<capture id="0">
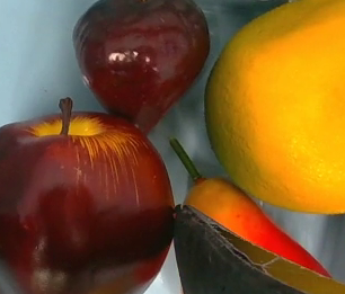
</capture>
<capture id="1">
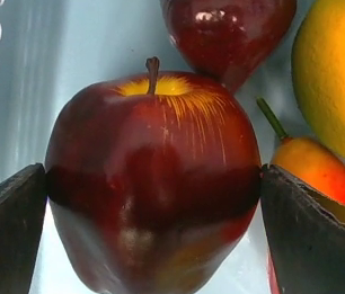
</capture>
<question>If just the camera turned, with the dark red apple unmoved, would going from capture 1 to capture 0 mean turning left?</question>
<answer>no</answer>
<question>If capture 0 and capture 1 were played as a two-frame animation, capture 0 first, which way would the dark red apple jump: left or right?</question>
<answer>right</answer>
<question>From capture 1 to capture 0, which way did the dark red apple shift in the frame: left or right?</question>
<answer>left</answer>
